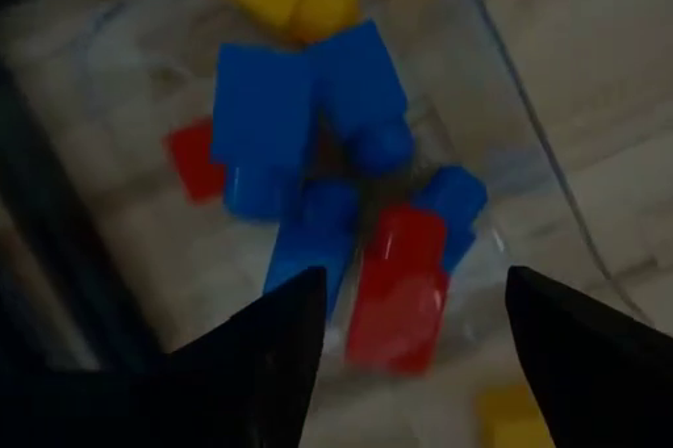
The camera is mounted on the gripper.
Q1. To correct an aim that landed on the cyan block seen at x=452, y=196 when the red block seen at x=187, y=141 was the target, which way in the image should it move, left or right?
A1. left

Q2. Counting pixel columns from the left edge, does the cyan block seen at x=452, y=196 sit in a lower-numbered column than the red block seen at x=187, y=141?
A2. no

